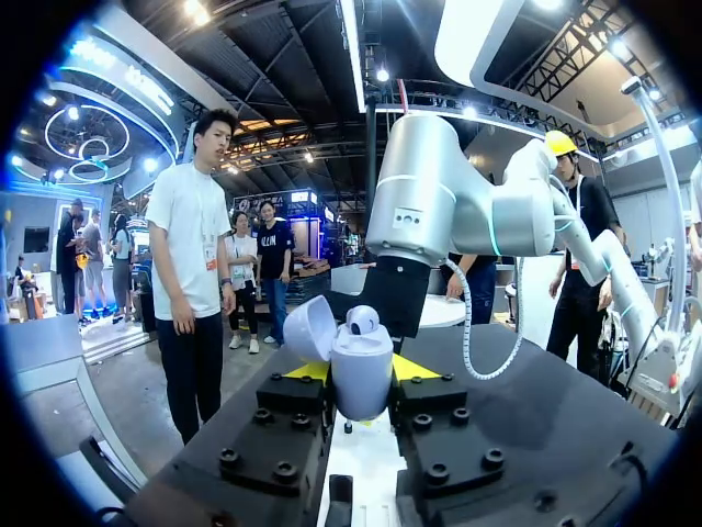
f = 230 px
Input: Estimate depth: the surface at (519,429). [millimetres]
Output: 197 millimetres
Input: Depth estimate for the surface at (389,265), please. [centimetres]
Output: 23.6 centimetres
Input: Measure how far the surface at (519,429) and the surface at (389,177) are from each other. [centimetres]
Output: 36.8 centimetres
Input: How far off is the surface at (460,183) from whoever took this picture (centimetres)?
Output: 24.7 centimetres
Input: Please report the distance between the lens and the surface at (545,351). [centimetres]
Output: 40.9 centimetres
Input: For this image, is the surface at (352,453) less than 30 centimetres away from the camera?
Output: yep
